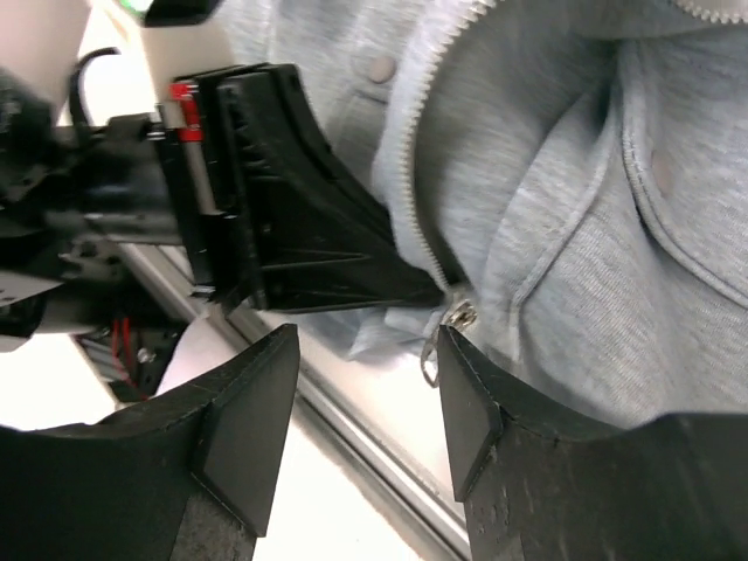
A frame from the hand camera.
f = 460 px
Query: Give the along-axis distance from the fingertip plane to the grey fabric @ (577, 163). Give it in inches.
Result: 1.9 in.
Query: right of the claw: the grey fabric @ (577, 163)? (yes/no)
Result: Yes.
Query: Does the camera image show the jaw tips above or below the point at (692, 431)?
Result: Above.
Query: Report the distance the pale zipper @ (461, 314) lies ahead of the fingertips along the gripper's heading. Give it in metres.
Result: 0.038 m.
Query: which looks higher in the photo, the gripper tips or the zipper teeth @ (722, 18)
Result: The zipper teeth @ (722, 18).
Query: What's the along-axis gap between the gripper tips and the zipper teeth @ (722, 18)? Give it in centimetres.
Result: 7.8 cm.
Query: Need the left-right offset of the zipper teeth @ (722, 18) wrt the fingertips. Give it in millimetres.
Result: Right by 115 mm.
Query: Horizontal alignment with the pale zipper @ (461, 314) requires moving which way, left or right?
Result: Right.
